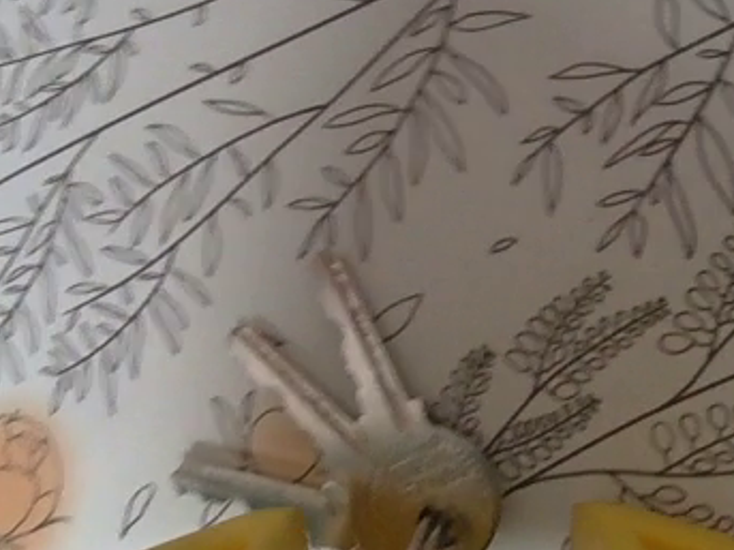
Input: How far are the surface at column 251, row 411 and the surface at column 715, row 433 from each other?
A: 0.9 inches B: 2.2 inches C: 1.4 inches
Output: B
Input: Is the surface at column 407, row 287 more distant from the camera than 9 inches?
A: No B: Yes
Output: A
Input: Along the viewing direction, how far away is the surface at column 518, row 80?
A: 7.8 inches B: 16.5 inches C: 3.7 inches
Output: C
